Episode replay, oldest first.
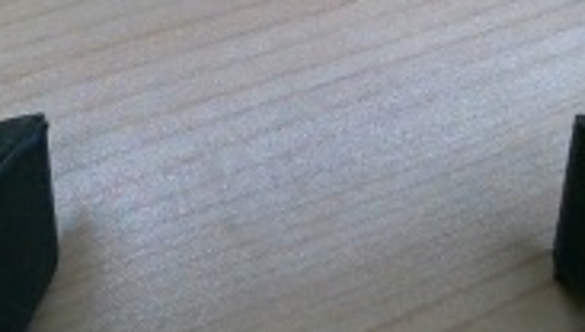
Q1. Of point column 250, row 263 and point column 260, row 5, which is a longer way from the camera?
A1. point column 260, row 5

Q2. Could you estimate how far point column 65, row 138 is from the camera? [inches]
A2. 4.4 inches

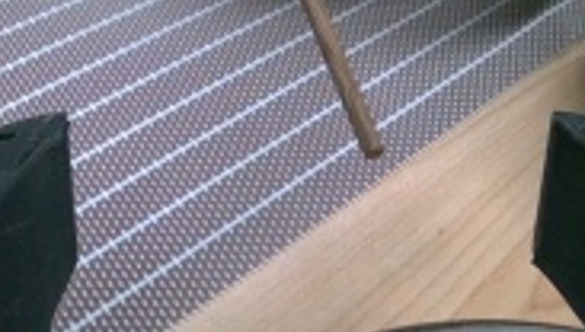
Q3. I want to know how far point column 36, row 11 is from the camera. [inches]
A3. 8.0 inches

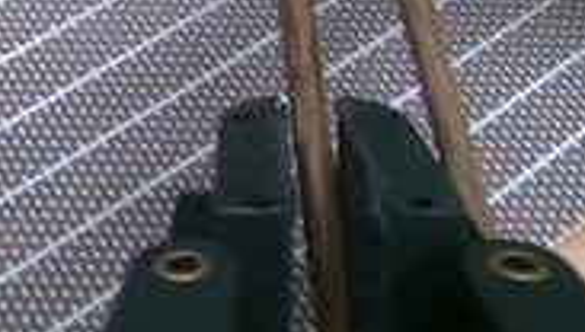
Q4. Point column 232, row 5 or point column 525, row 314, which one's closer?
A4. point column 525, row 314

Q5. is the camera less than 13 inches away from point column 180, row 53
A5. yes

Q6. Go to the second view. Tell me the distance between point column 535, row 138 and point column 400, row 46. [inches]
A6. 1.9 inches

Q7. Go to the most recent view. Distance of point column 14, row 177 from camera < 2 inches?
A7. no

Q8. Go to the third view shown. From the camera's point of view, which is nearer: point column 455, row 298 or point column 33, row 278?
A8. point column 455, row 298

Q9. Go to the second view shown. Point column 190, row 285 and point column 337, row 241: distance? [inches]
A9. 1.5 inches

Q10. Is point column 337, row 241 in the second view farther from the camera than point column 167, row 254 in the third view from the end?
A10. yes

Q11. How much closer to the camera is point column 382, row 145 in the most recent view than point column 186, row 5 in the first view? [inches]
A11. 1.4 inches

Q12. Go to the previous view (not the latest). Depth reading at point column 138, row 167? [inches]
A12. 7.1 inches

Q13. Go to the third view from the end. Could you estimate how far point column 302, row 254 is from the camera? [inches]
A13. 4.2 inches

